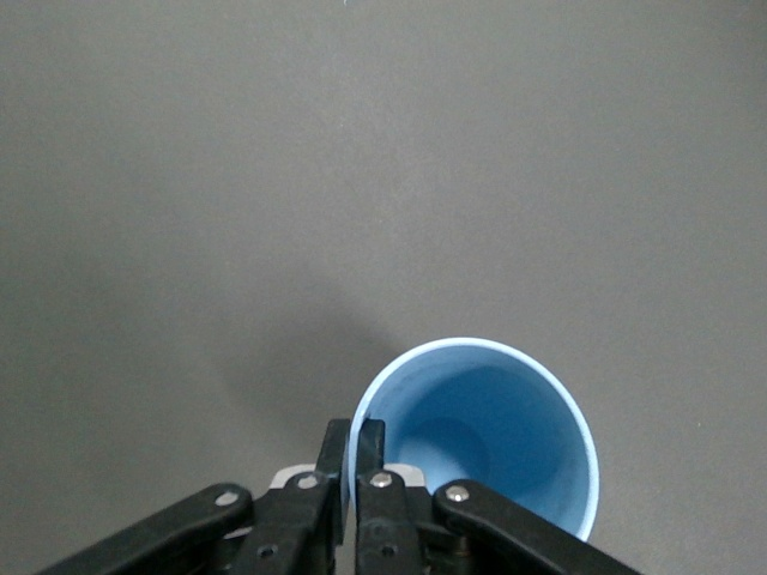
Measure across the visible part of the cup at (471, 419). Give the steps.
Physical size ≈ 7.7 cm
Edge pixels: (369, 387), (597, 459)
Size in pixels = sqrt((597 - 369)^2 + (459 - 387)^2) = 239 px
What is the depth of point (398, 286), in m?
0.266
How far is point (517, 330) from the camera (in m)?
0.264
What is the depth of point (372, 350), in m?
0.257
